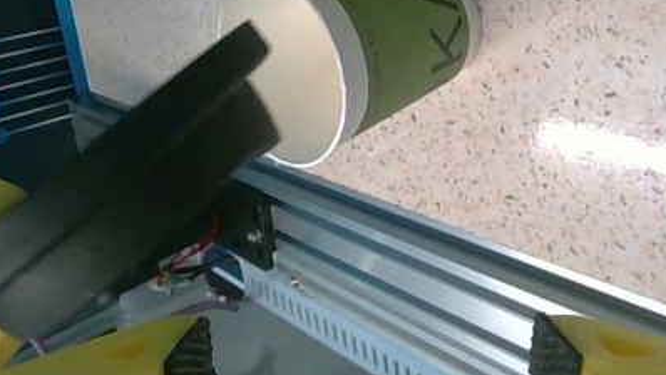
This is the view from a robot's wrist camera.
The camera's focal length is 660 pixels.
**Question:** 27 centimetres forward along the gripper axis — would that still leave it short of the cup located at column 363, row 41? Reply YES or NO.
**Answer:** NO

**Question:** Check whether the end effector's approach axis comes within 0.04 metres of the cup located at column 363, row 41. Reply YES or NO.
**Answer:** YES

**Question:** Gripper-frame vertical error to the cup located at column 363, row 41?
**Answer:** 2.2 centimetres down

